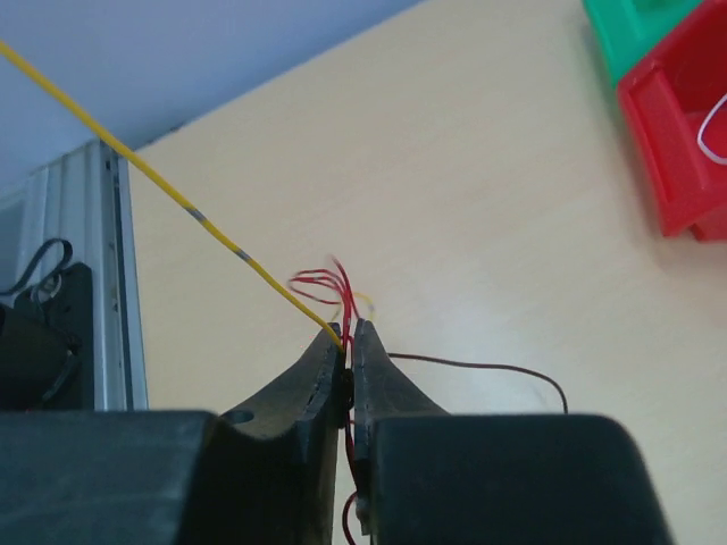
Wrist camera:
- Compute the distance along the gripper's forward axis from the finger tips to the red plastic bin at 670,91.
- Around 6.3 inches
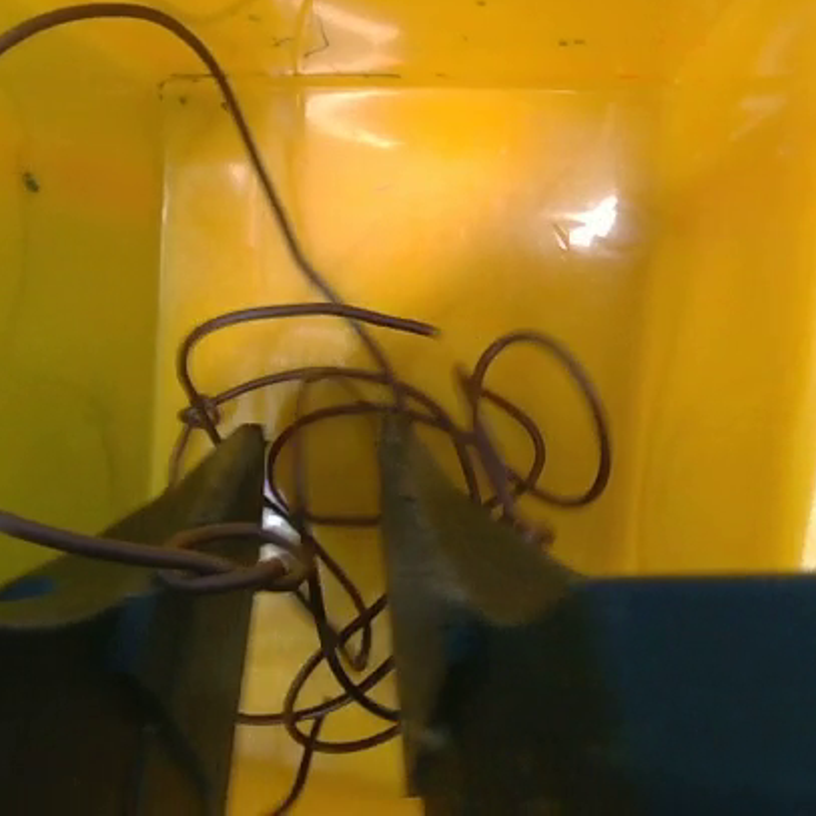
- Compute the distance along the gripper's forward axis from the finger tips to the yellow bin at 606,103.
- Around 1.7 inches
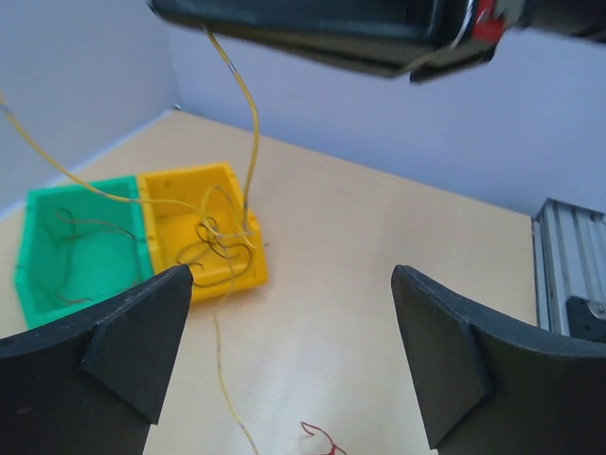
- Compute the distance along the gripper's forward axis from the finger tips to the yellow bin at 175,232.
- Around 9.4 inches
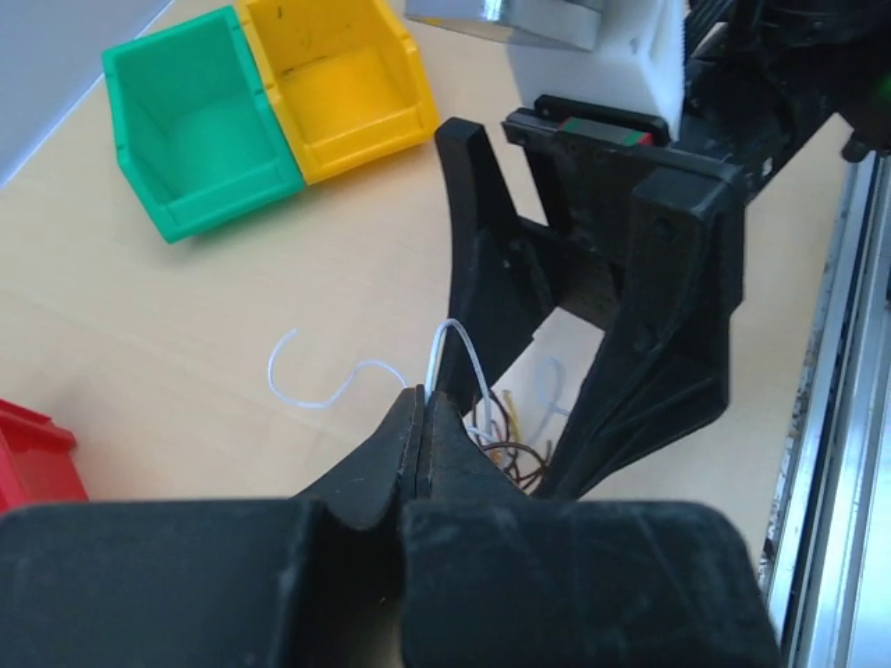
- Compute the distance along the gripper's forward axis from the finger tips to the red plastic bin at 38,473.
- Around 2.5 inches
